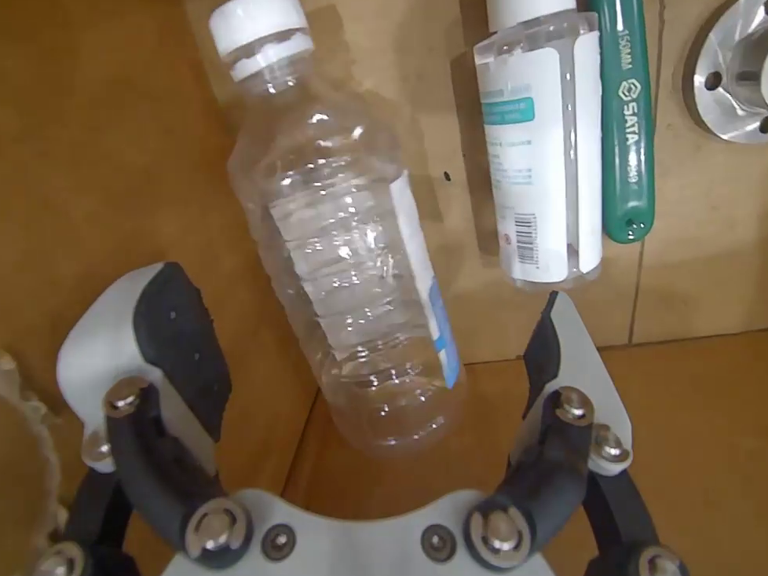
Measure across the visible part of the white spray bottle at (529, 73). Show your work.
Actual size ≈ 3.9 cm
Opposite edges: (477, 75), (599, 71)
Size in the image = sqrt((599 - 477)^2 + (75 - 71)^2) = 122 px
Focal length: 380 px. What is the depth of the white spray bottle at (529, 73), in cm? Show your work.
Depth = focal length * actual size / size in the image = 380 * 3.9 / 122 = 12.1 cm
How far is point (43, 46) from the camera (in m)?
0.097
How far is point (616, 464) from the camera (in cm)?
7.6
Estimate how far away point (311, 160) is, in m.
0.117
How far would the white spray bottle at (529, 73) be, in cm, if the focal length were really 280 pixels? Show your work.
Depth = focal length * actual size / size in the image = 280 * 3.9 / 122 = 9.0 cm
